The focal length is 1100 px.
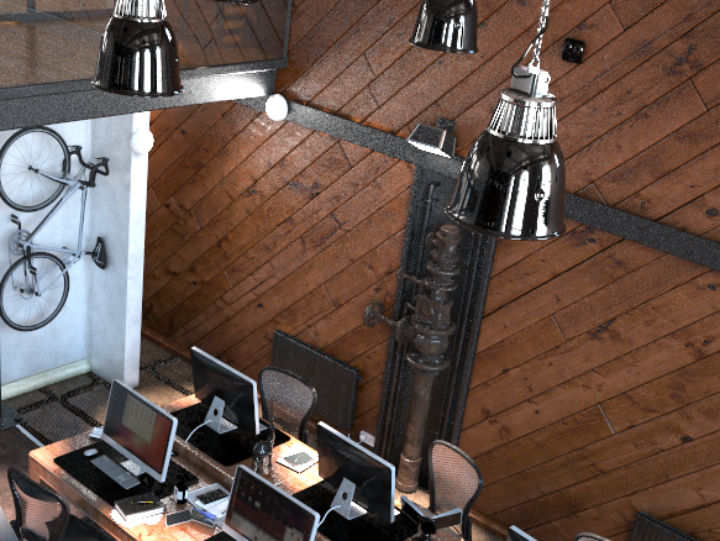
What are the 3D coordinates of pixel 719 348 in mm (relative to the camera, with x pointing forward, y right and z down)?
(7296, 2375, 523)

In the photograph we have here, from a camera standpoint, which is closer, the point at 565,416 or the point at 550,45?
the point at 550,45

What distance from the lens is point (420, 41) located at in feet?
22.7

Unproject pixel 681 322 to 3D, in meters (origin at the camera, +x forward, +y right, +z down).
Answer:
(7.44, 2.16, 0.36)

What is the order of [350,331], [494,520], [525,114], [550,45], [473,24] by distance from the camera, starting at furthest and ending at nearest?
1. [350,331]
2. [494,520]
3. [550,45]
4. [473,24]
5. [525,114]

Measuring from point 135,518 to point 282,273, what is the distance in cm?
326

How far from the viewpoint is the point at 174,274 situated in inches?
428

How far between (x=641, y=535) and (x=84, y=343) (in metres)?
5.45

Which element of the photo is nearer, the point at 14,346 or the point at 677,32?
the point at 677,32

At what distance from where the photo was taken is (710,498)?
7551 mm

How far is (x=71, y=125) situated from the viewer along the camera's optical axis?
31.1 ft

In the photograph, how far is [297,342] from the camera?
9.79 metres

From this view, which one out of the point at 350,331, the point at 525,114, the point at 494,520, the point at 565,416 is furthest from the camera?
the point at 350,331

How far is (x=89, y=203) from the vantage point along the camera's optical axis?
389 inches

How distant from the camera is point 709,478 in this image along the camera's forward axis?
7.53m

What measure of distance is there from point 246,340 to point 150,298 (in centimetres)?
143

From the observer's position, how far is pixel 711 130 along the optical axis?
7.05 metres

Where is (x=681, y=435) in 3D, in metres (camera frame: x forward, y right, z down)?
(7.61, 2.23, 1.15)

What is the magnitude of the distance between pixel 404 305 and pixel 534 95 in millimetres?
5117

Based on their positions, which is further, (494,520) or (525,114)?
(494,520)

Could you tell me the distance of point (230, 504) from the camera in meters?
6.95

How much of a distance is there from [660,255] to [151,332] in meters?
5.70

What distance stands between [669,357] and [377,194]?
8.89 ft
